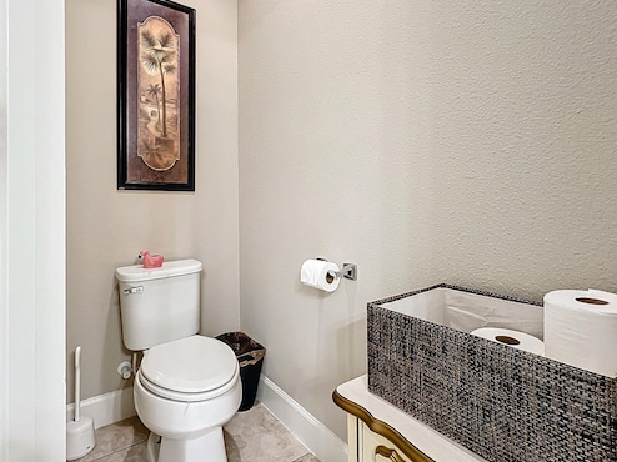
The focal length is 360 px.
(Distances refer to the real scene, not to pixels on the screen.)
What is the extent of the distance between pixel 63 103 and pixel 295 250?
1197 millimetres

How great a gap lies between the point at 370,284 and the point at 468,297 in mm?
377

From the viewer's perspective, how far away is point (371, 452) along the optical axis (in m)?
0.82

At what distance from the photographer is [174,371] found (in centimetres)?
132

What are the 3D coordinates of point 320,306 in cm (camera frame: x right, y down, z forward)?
(5, 31, 149)

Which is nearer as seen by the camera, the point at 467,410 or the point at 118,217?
the point at 467,410

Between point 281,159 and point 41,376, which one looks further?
point 281,159

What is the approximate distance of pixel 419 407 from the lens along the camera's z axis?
76cm

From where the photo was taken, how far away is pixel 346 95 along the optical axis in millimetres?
1297

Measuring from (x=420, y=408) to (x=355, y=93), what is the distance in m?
1.00

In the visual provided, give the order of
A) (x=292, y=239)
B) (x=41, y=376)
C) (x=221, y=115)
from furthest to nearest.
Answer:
(x=221, y=115) → (x=292, y=239) → (x=41, y=376)

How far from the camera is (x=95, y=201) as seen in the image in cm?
163

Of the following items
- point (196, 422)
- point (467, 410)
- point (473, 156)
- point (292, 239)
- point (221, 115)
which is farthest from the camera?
point (221, 115)

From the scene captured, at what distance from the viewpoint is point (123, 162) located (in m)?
1.67

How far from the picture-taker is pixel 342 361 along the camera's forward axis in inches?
54.9

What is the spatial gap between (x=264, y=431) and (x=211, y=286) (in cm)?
76

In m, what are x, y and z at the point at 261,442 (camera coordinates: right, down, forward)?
(-0.21, 0.94, 1.64)

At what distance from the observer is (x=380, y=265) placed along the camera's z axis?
48.5 inches

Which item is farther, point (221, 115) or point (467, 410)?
point (221, 115)

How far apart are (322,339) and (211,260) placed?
2.70ft

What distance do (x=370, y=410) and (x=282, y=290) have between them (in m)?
0.95

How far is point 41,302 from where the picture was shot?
1.55 ft

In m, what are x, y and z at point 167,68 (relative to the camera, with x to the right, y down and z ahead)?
(-0.72, -0.83, 1.75)
